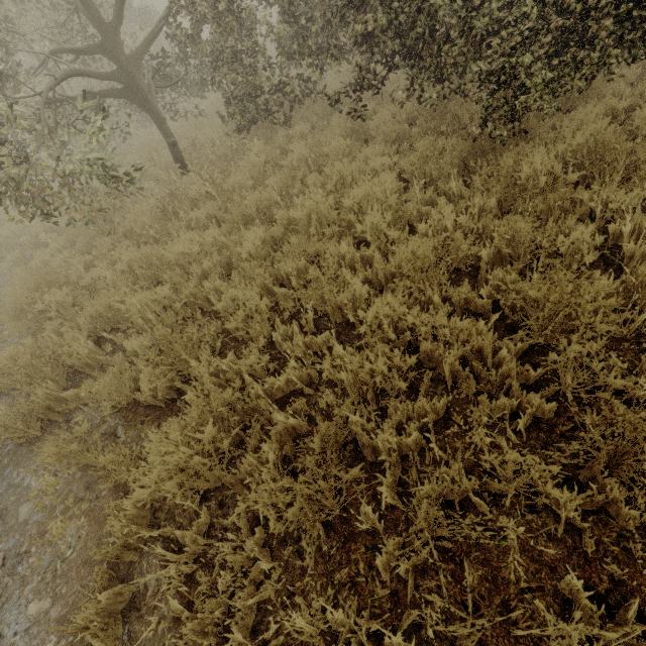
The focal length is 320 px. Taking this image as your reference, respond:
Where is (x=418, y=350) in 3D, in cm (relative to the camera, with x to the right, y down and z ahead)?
(91, 26, 307)

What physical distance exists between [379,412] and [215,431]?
1.28m

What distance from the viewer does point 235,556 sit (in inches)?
84.3

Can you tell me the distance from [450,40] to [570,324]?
15.4ft

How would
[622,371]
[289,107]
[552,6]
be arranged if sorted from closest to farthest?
[622,371] < [552,6] < [289,107]

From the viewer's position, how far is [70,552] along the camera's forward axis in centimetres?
270

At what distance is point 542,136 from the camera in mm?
4539

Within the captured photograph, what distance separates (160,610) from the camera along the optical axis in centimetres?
224

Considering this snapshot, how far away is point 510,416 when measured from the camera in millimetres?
2445

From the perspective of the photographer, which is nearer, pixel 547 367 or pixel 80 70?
pixel 547 367

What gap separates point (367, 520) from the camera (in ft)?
7.08

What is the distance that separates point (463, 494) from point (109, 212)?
902 centimetres

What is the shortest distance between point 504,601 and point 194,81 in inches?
466

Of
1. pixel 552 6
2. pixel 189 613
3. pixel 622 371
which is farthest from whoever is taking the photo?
pixel 552 6

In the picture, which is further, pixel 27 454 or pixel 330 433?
pixel 27 454

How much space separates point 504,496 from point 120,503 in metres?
3.04

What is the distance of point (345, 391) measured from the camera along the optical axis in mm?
2998

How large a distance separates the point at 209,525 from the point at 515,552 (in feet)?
7.01

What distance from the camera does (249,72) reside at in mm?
7410

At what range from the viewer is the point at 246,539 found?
2.22 metres

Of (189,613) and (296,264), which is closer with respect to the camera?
(189,613)

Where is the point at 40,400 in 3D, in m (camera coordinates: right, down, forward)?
(-3.19, 0.87, 3.65)

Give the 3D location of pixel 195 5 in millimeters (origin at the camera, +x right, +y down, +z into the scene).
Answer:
(-2449, -6089, 6195)
